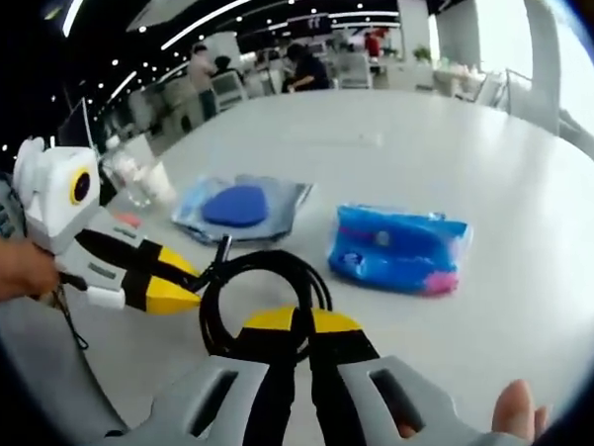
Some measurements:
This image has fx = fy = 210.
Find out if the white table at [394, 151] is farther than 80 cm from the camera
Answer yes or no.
no
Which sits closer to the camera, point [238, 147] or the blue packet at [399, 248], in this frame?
The blue packet at [399, 248] is closer.
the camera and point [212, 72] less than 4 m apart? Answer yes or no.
yes
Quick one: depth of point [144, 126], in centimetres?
I'd say 355.7 cm.
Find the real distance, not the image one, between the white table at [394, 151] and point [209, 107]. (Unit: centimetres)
It's about 316.5 cm.
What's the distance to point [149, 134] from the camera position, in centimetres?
375.4 cm, roughly.
